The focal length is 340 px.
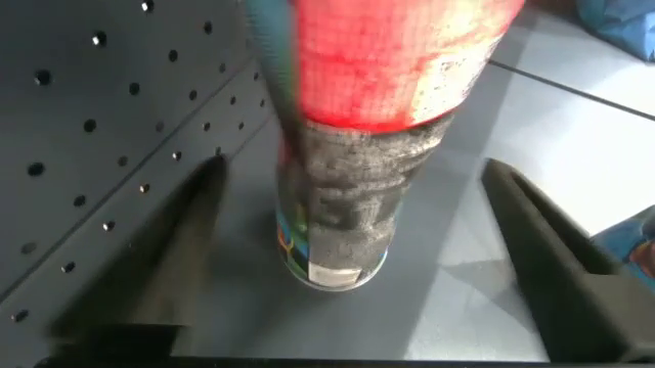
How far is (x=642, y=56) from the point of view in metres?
0.339

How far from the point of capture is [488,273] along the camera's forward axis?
0.211 meters

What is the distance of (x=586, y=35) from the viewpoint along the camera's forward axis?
0.362m

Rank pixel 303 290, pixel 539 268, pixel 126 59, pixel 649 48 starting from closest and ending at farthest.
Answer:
1. pixel 539 268
2. pixel 126 59
3. pixel 303 290
4. pixel 649 48

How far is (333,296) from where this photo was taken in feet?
0.650

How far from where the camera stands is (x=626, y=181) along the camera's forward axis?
0.256 m

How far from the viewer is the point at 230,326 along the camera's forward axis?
184 mm

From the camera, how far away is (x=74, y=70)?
0.386 ft

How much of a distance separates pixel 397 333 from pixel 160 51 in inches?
7.38

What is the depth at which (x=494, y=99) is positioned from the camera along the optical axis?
29.9cm

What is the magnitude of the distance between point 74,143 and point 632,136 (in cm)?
39.5

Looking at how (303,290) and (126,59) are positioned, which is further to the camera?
(303,290)

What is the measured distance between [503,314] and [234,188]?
186 millimetres

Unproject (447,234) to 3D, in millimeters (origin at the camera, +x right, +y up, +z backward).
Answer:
(82, -30, -225)

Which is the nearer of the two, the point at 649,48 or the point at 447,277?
the point at 447,277

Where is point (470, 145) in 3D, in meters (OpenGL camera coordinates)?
(0.117, 0.035, -0.268)

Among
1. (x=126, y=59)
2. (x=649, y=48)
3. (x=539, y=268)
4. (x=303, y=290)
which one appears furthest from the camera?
(x=649, y=48)

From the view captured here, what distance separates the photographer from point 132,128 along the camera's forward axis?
14.9 centimetres

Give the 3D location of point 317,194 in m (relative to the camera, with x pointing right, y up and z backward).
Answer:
(-0.003, -0.002, -0.119)

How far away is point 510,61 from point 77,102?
359 mm

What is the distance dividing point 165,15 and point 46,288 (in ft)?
0.425

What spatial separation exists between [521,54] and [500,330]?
0.281 meters

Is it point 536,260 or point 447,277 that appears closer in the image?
point 536,260
